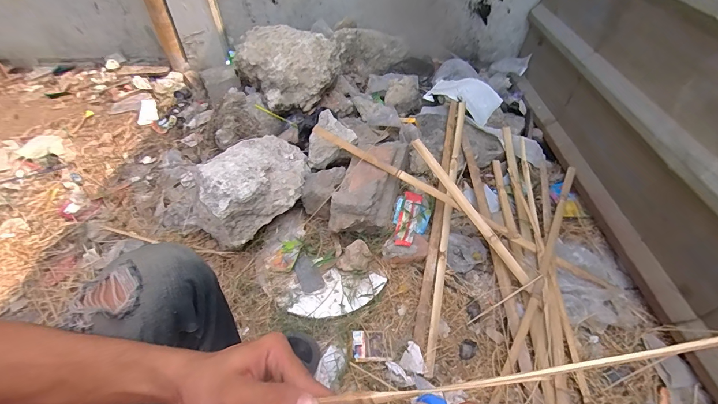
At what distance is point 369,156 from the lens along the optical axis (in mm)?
950

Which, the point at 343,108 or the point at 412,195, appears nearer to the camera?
the point at 412,195

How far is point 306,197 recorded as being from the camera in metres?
0.943

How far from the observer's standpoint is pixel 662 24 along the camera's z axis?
2.669 feet

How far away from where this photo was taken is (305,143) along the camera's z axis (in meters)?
1.107

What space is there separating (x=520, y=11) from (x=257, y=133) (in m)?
1.155

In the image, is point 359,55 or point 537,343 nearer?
point 537,343

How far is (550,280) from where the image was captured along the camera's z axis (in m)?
0.826

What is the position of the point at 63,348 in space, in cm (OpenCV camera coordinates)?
(-26.4, 13.0, 29.9)

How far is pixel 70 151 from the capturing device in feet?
3.725

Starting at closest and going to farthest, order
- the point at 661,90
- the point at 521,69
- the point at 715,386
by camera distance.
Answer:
1. the point at 715,386
2. the point at 661,90
3. the point at 521,69

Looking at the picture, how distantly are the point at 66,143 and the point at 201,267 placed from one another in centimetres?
114.6

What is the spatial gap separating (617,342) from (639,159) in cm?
45.9

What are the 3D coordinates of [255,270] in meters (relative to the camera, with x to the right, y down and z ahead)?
(-0.285, 0.188, 0.921)

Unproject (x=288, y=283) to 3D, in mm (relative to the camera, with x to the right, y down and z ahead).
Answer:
(-190, 218, 901)

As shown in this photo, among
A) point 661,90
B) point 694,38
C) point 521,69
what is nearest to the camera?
point 694,38

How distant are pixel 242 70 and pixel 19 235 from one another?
832 mm

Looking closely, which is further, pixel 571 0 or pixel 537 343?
pixel 571 0

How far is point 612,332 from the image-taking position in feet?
2.573

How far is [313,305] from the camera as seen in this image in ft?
2.824

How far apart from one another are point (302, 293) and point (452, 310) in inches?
15.21

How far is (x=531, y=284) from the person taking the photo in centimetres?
82.4

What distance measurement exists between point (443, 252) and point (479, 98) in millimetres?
706
